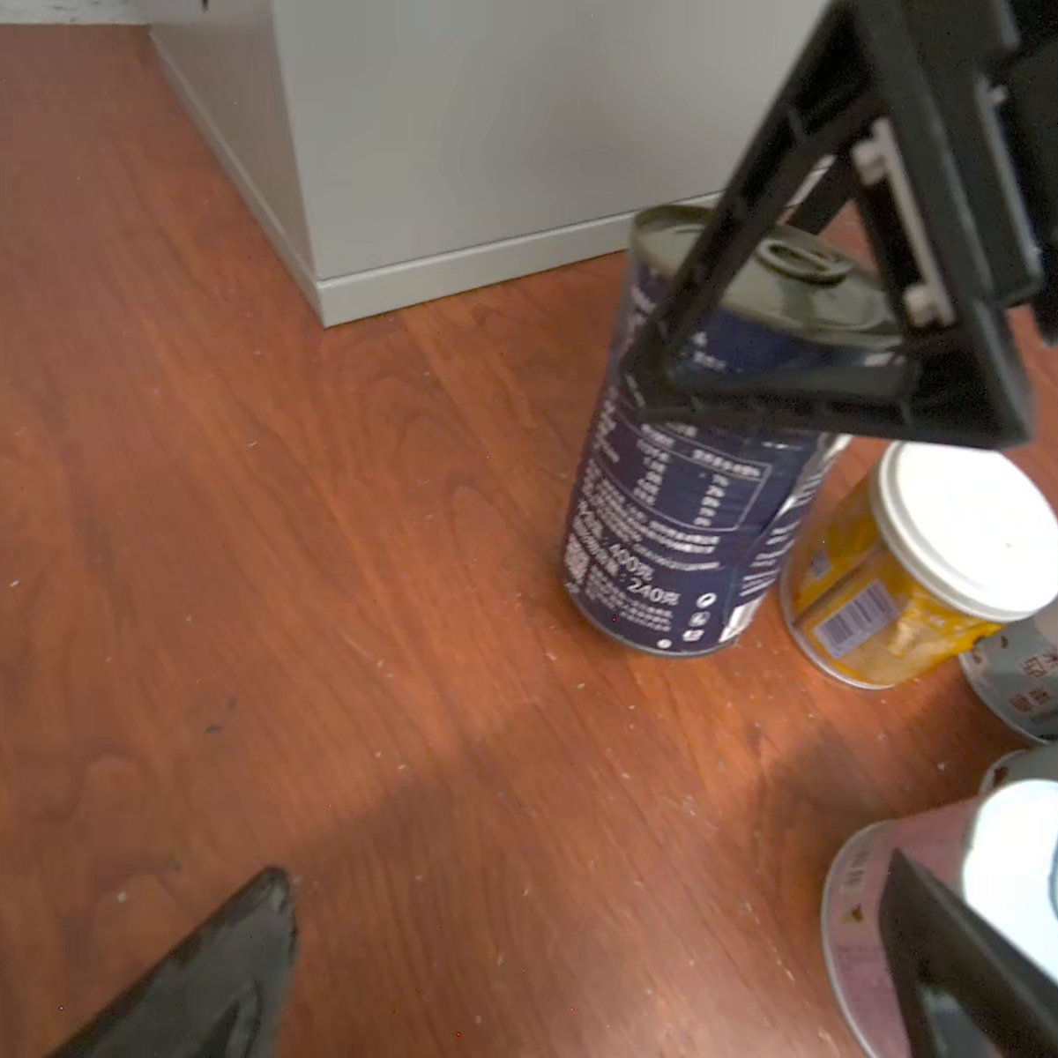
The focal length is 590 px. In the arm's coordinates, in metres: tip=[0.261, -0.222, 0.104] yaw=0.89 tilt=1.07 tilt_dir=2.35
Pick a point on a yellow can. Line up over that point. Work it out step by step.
Yellow can: at (897, 568)
Spot straight below the gripper: (519, 935)
Error right in the picture: about 0.108 m
Error up in the picture: about 0.090 m
Picture right, in the arm's axes = (cos(yaw), sin(yaw)) = (cos(0.89), sin(0.89)) = (0.629, 0.777)
Picture up, in the arm's axes = (-sin(yaw), cos(yaw)) = (-0.777, 0.629)
Move = error right * picture right + error up * picture up = 0.108 * (0.629, 0.777) + 0.090 * (-0.777, 0.629) = (-0.002, 0.141) m
New position = tip + move = (0.261, -0.222) + (-0.002, 0.141) = (0.259, -0.081) m
Length of the move = sqrt((-0.002)^2 + 0.141^2) = 0.141 m
Already lined up (within 0.02 m)? 0.141 >= 0.02, so no
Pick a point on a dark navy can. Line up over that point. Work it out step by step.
Dark navy can: at (676, 522)
Spot straight below the gripper: (519, 935)
Error right in the picture: about 0.029 m
Error up in the picture: about 0.085 m
Picture right, in the arm's axes = (cos(yaw), sin(yaw)) = (cos(0.89), sin(0.89)) = (0.629, 0.777)
Picture up, in the arm's axes = (-sin(yaw), cos(yaw)) = (-0.777, 0.629)
Move = error right * picture right + error up * picture up = 0.029 * (0.629, 0.777) + 0.085 * (-0.777, 0.629) = (-0.048, 0.076) m
New position = tip + move = (0.261, -0.222) + (-0.048, 0.076) = (0.213, -0.146) m
Length of the move = sqrt((-0.048)^2 + 0.076^2) = 0.090 m
Already lined up (within 0.02 m)? 0.090 >= 0.02, so no
